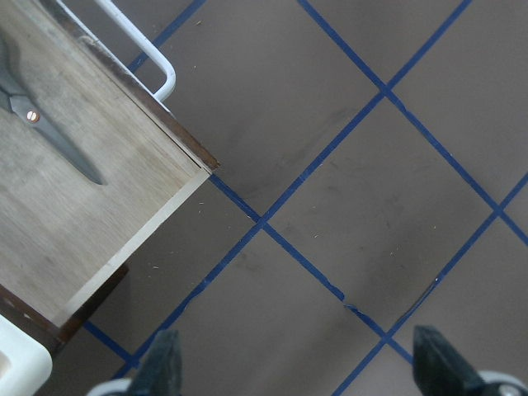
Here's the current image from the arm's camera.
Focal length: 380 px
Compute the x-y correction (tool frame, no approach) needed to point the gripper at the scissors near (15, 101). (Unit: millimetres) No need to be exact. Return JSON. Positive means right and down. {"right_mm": -233, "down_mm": -125}
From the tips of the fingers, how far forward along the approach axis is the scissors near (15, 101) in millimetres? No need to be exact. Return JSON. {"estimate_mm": 185}
